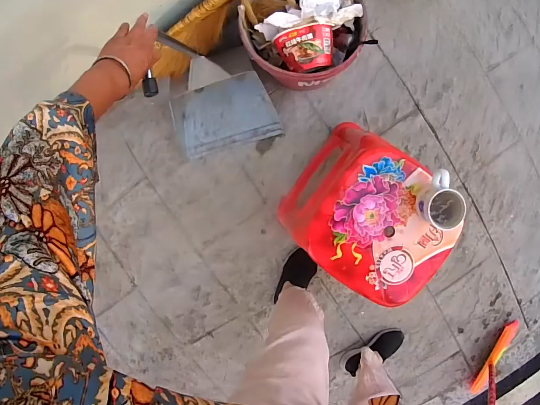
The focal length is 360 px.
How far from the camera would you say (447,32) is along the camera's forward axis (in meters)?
1.048

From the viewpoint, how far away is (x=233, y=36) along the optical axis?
1011mm

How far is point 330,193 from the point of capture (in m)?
0.722

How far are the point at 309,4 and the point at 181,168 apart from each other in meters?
0.690

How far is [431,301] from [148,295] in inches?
42.06

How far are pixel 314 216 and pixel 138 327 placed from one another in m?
0.980

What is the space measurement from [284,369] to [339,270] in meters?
0.234

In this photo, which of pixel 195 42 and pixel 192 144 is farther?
pixel 192 144

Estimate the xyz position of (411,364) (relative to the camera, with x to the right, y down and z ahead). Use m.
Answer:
(0.545, 0.637, 1.223)

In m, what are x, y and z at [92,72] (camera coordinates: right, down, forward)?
(-0.228, -0.164, 0.395)

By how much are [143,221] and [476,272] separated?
1250 mm

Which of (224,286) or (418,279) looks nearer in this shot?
(418,279)

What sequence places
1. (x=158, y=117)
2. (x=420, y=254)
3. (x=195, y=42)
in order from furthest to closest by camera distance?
1. (x=158, y=117)
2. (x=195, y=42)
3. (x=420, y=254)

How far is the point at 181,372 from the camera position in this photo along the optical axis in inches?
52.86

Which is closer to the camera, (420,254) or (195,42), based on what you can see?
(420,254)

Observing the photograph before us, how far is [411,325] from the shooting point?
1.217 metres

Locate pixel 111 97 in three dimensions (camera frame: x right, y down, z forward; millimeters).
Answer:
(-202, -133, 409)

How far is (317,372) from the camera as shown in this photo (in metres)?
0.631

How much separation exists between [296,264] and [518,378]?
4.222ft

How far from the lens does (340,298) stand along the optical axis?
1.223m

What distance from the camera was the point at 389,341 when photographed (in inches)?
46.29

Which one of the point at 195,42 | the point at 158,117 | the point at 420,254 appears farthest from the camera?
the point at 158,117

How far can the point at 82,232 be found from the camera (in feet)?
0.947
